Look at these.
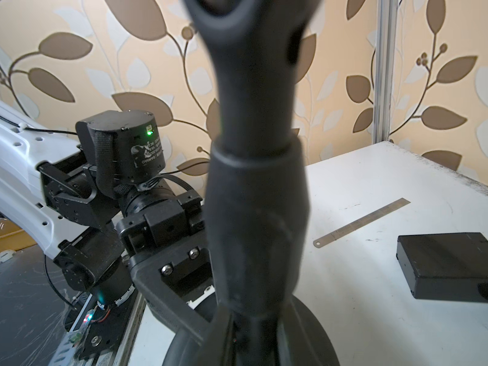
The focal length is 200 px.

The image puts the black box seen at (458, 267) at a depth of 10.1 in.
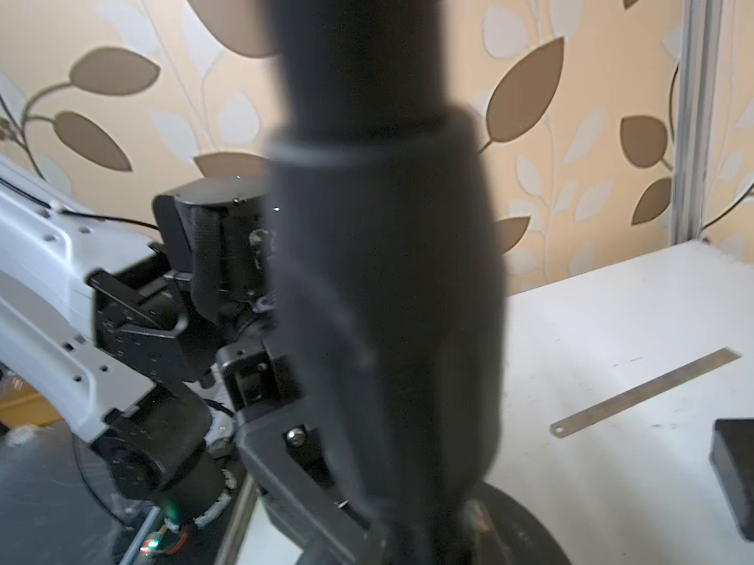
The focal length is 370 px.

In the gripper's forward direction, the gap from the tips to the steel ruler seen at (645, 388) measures 10.2 in.
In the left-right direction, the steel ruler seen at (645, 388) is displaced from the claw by 9.3 in right.
